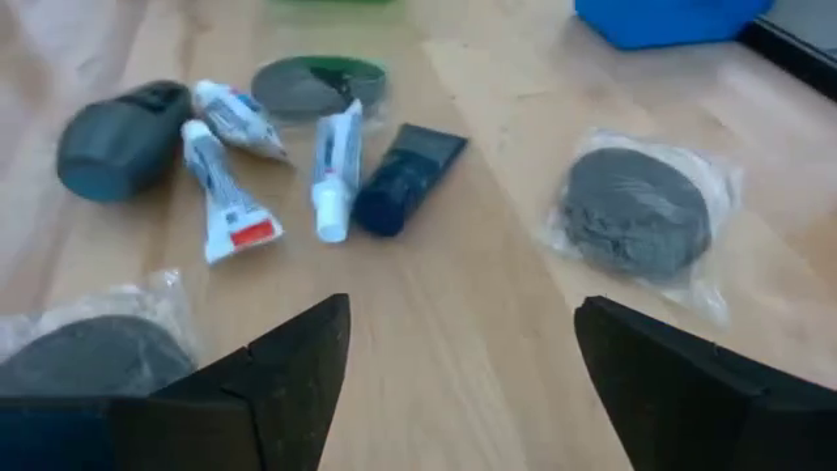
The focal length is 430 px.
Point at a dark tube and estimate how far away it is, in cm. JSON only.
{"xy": [398, 177], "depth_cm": 22.1}
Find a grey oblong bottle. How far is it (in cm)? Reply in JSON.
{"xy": [117, 138], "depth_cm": 20.8}
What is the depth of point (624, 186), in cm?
24.1
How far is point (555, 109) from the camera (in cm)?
30.7
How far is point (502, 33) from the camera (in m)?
0.380
